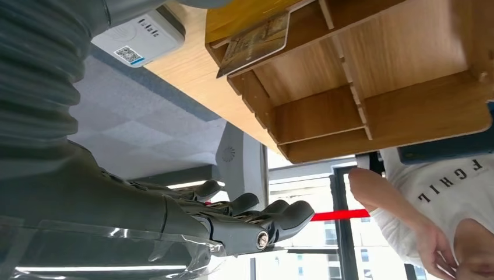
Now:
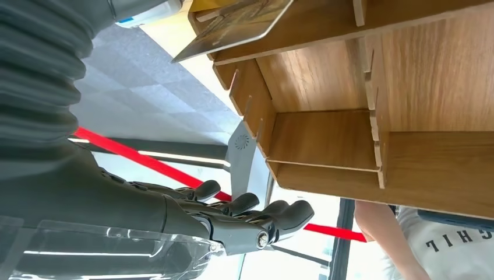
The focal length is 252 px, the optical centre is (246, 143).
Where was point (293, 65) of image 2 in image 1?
[283, 66]
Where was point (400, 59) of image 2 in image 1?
[359, 45]
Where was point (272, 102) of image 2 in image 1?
[270, 100]
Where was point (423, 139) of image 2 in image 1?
[389, 98]
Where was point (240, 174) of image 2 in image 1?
[234, 182]
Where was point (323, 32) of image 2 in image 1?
[307, 37]
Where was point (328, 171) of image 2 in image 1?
[327, 140]
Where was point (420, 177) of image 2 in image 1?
[394, 124]
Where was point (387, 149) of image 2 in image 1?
[365, 110]
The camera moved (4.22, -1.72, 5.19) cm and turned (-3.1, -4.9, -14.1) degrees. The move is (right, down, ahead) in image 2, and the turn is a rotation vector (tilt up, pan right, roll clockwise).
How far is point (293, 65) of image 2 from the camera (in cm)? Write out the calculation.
Same point in image 1: (283, 66)
Lens distortion: small
Corrected for the turn = (283, 66) rotated by (3.1, 4.9, 14.1) degrees = (326, 64)
Parallax in x = 326 − 293 = 33 px
Pixels from centre = 326 − 246 = 80 px
Depth = (focal length × move right − pixels from centre × move ahead) ÷ parallax = (252 × 4.22 − 80 × 5.19) ÷ 33 = (1063.44 − 415.2) ÷ 33 = 648.24 ÷ 33 = 19.6 cm
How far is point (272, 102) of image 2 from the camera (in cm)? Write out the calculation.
Same point in image 1: (270, 100)
Lens distortion: small
Corrected for the turn = (270, 100) rotated by (3.1, 4.9, 14.1) degrees = (304, 95)
Parallax in x = 304 − 272 = 32 px
Pixels from centre = 304 − 246 = 58 px
Depth = (focal length × move right − pixels from centre × move ahead) ÷ parallax = (252 × 4.22 − 58 × 5.19) ÷ 32 = (1063.44 − 301.02) ÷ 32 = 762.42 ÷ 32 = 23.8 cm
